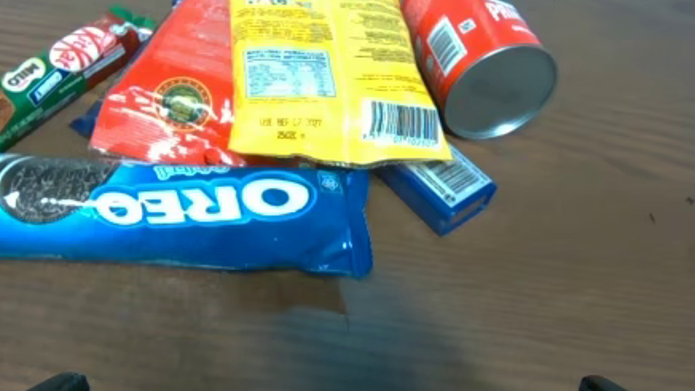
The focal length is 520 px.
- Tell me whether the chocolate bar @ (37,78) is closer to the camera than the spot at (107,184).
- No.
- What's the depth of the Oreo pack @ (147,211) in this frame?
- About 0.207 m.
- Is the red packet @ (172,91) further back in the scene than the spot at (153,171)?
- Yes.
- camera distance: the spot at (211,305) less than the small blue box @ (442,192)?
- Yes.
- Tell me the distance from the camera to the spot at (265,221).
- About 0.219 m.
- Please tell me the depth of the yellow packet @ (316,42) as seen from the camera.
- About 0.267 m.
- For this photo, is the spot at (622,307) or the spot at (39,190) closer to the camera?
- The spot at (39,190).
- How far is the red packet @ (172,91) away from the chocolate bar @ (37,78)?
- About 0.077 m.
